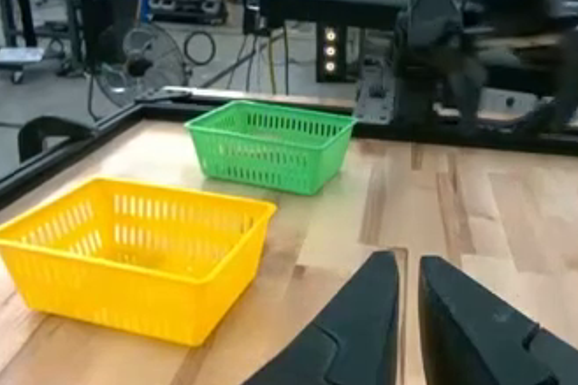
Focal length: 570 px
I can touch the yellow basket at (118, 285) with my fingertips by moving 6.1 inches left, 4.9 inches down and 8.1 inches forward.
